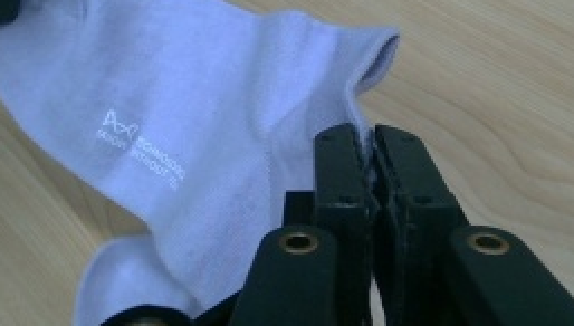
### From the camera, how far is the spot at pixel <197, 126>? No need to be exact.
About 16cm

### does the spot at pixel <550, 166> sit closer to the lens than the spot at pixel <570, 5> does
Yes

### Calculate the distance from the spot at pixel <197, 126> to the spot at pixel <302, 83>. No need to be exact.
About 5cm

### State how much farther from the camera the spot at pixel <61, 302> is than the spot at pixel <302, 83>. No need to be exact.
About 8cm

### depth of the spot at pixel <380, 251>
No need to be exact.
About 9cm

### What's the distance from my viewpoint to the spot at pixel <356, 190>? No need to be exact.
About 8cm

